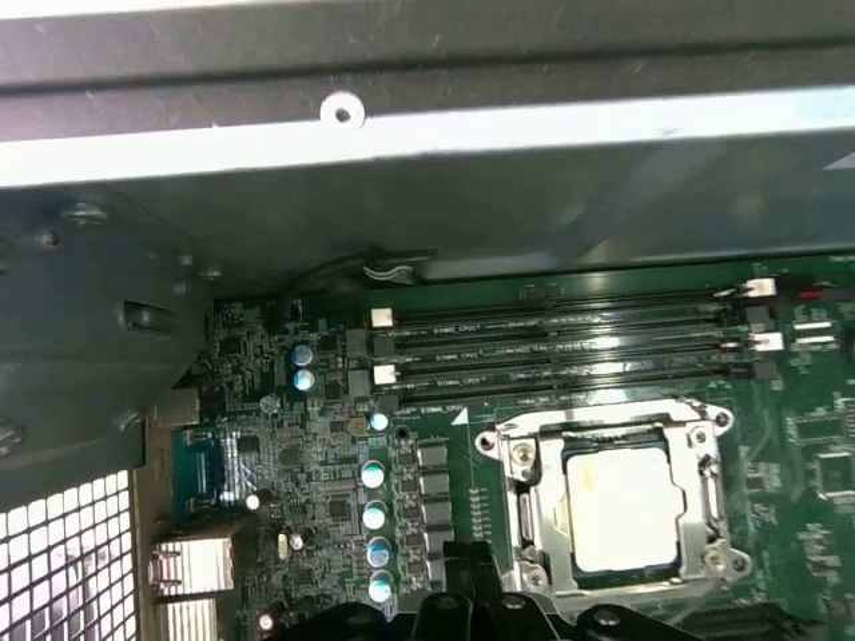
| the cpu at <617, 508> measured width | 45 mm |
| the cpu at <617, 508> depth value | 195 mm |
